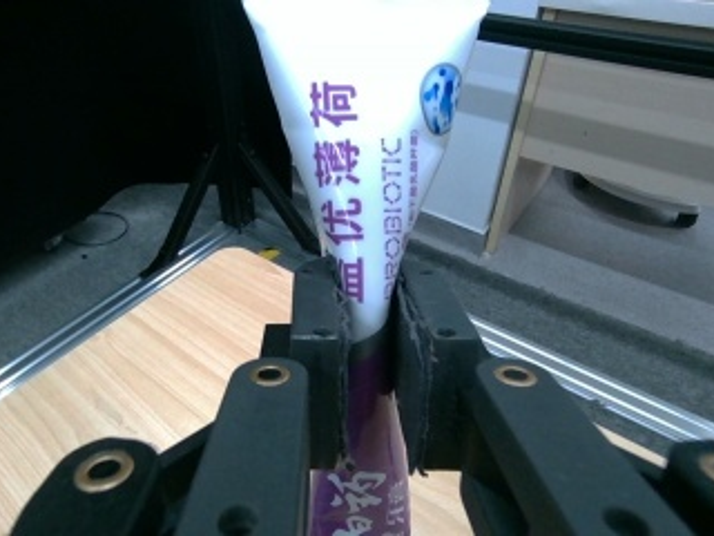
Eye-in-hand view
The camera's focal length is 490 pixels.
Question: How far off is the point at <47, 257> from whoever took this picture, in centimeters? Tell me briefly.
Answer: Along the camera's viewing axis, the point at <47, 257> is 145.5 cm out.

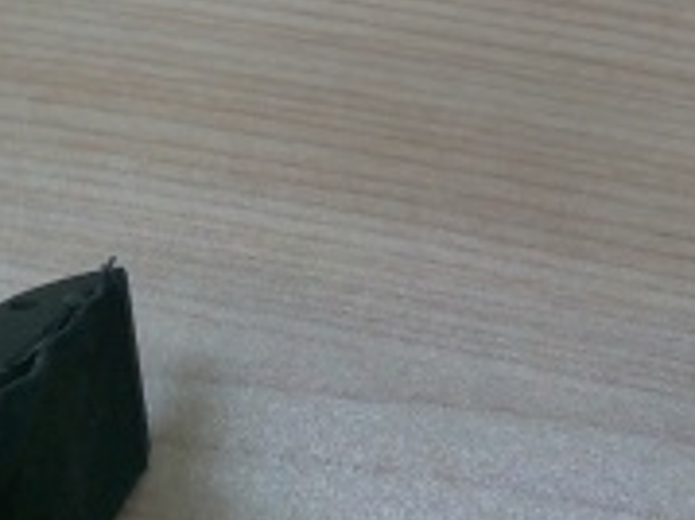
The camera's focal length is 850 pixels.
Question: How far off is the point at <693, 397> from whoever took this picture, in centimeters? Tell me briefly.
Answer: Along the camera's viewing axis, the point at <693, 397> is 9.5 cm out.

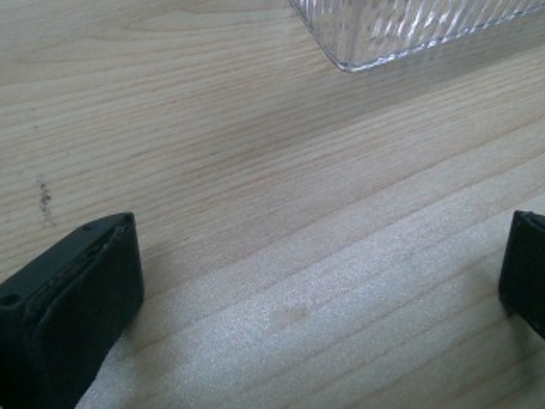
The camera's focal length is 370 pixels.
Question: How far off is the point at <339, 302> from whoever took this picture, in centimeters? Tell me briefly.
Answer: Along the camera's viewing axis, the point at <339, 302> is 9.4 cm out.

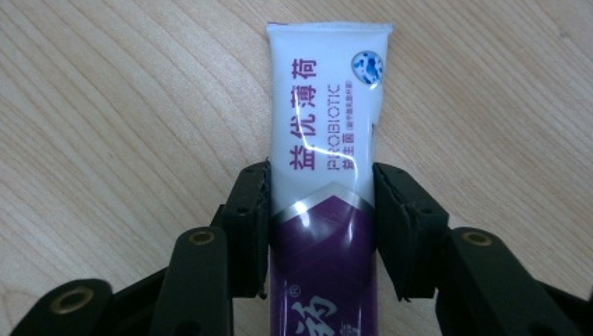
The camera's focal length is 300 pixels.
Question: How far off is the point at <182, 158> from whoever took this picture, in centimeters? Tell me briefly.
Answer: Along the camera's viewing axis, the point at <182, 158> is 11.2 cm out.

